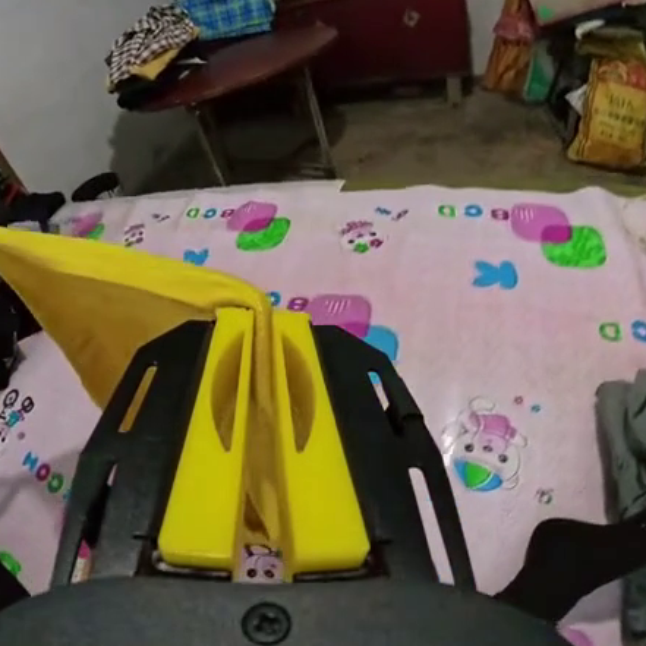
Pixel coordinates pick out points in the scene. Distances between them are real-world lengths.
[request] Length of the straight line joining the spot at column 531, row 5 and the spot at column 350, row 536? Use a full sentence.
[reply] The spot at column 350, row 536 lies at a distance from the spot at column 531, row 5 of about 269.1 cm.
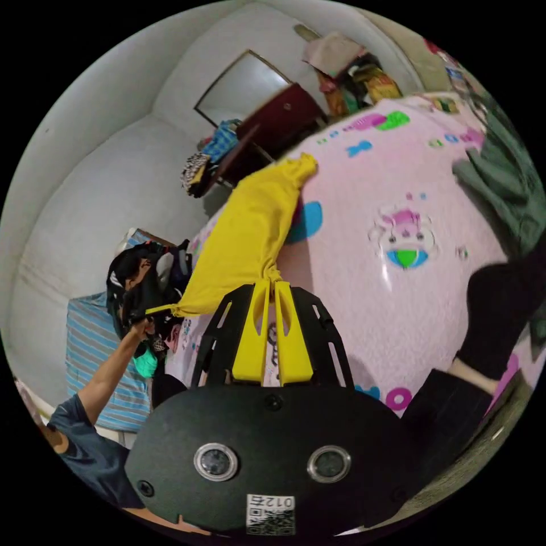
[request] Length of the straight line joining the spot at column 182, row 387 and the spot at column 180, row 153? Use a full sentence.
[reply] The spot at column 180, row 153 lies at a distance from the spot at column 182, row 387 of about 357.0 cm.
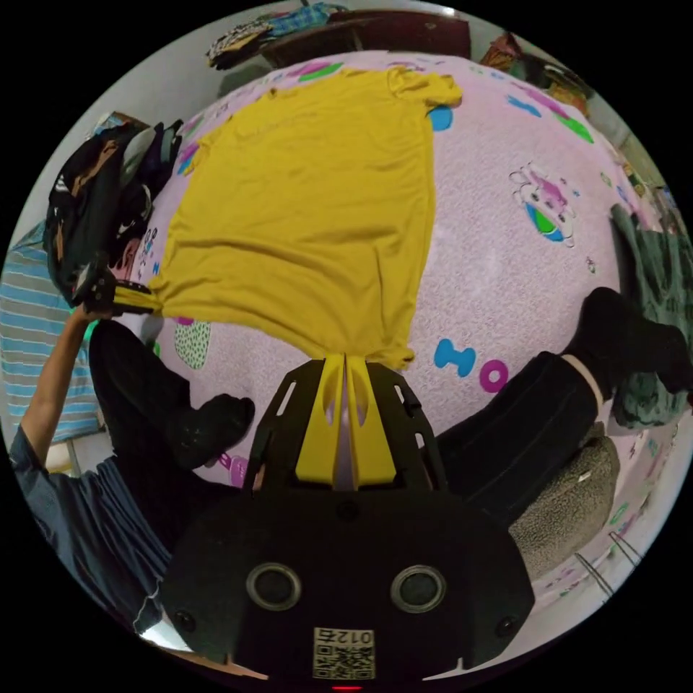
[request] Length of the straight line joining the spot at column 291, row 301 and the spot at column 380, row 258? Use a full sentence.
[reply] The spot at column 380, row 258 lies at a distance from the spot at column 291, row 301 of about 12.6 cm.
